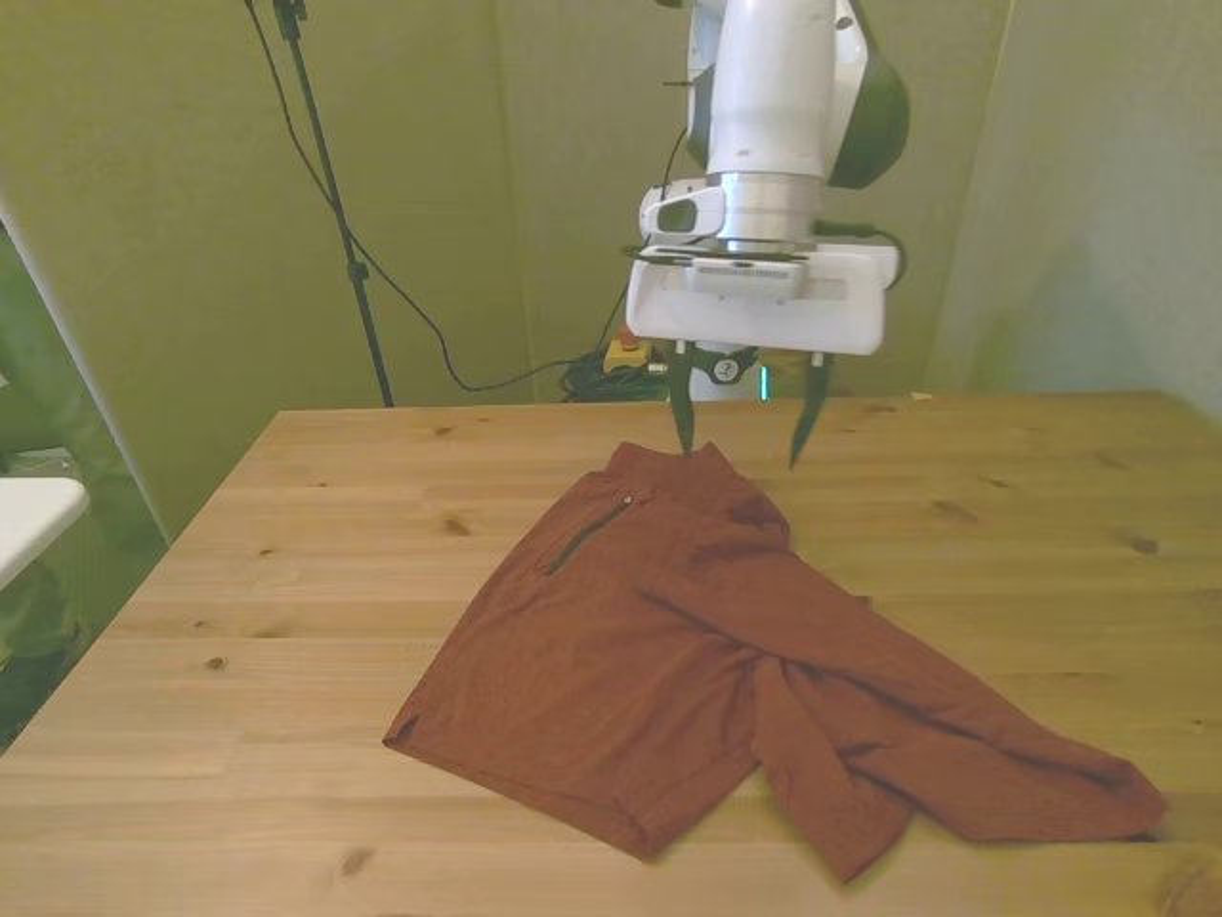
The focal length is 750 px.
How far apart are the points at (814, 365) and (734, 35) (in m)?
0.238
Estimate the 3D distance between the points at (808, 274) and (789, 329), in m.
0.042
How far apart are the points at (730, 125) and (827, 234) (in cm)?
10.5
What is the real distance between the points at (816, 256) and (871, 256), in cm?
3.8
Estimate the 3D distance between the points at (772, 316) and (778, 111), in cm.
14.1
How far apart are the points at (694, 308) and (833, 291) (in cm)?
10.4
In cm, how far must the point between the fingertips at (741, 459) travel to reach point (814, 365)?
9.9
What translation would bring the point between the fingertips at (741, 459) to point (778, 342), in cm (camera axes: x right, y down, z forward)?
1.9, -8.9, -5.2
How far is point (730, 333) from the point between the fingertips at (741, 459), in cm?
10.8
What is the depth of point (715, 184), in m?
0.544
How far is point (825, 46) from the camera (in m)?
0.498
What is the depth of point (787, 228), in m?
0.527
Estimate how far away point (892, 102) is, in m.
0.575
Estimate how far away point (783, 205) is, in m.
0.521
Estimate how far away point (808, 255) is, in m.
0.546
